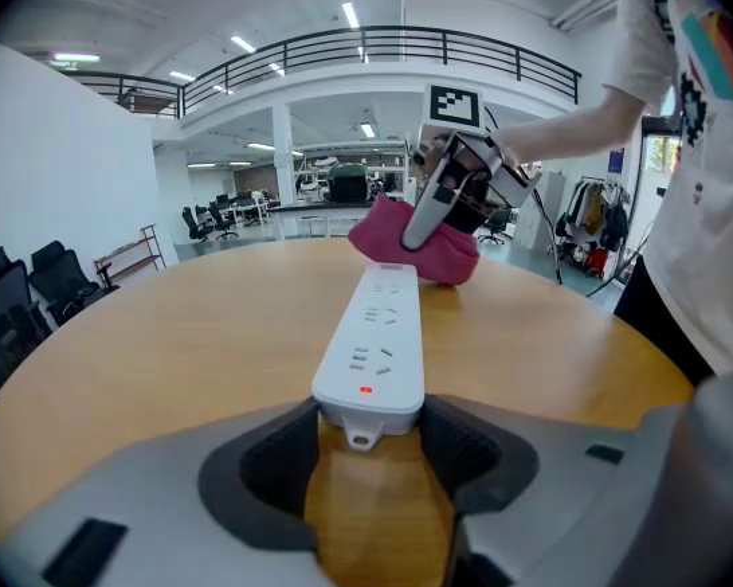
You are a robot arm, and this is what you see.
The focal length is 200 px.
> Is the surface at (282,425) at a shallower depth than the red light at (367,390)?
Yes
